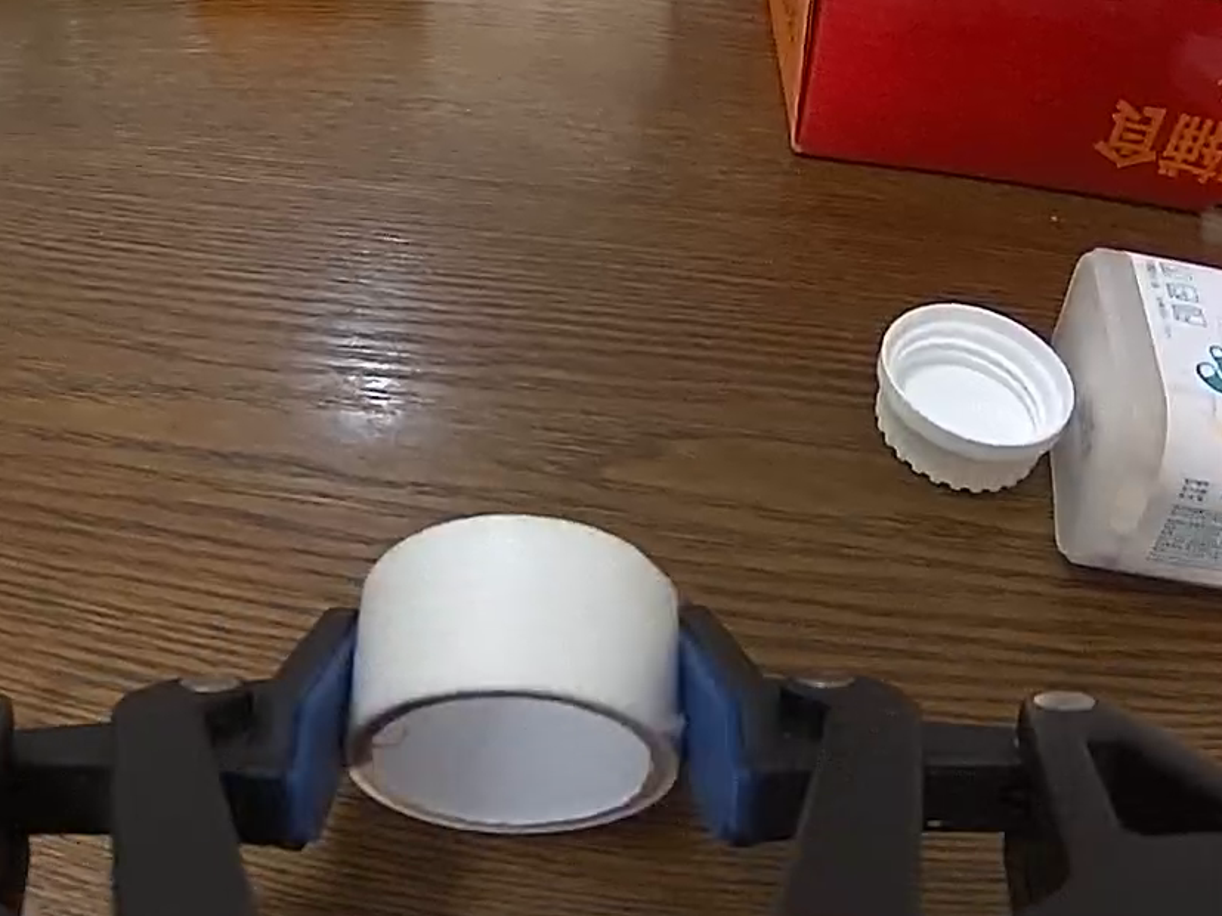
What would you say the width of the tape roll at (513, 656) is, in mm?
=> Just about 38 millimetres.
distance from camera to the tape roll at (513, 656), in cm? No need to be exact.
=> 12 centimetres, roughly.
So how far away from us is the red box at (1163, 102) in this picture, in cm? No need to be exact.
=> Roughly 26 centimetres.
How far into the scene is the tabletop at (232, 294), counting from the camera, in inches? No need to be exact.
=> Roughly 10 inches.
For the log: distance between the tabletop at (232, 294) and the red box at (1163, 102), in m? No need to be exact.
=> About 0.25 metres apart.
